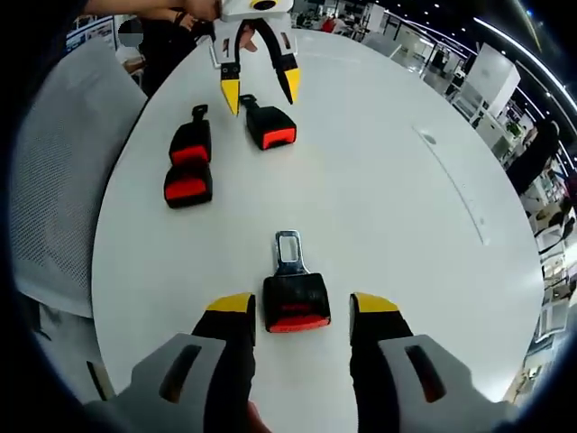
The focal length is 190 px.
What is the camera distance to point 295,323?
4.88 inches

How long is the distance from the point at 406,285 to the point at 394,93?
552mm

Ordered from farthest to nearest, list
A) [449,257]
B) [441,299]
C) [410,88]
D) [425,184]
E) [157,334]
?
[410,88] → [425,184] → [449,257] → [441,299] → [157,334]

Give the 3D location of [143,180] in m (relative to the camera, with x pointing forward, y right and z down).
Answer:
(0.189, -0.196, -0.045)

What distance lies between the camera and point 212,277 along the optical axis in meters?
0.153

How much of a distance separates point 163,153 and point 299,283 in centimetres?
24.8

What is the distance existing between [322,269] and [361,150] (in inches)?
7.76

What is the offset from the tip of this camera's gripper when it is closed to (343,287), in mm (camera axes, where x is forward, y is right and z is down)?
(41, 42, 6)

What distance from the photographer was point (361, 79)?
43.3cm

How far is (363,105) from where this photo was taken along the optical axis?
354 millimetres

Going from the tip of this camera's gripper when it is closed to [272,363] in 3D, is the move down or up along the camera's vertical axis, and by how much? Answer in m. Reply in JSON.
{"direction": "down", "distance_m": 0.063}

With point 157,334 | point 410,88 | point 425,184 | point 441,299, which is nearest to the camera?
point 157,334

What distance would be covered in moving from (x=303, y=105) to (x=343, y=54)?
52.8cm

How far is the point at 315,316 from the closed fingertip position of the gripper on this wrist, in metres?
0.017

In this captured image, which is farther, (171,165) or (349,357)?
(171,165)

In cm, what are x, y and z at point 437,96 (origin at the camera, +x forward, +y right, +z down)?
(58.9, 69.5, -57.8)

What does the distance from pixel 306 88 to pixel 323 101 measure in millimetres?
60

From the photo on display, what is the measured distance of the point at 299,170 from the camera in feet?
0.753

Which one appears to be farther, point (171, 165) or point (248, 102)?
point (248, 102)

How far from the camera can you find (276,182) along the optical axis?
215 mm

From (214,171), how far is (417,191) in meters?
0.291

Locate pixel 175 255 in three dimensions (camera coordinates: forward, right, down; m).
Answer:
(0.155, -0.114, 0.039)

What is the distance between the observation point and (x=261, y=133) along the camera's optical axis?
0.216 m

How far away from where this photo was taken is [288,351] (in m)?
0.131

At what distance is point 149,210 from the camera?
0.172m

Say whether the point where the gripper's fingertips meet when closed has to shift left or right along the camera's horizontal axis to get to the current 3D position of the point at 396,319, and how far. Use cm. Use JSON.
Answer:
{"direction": "right", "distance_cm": 4.5}
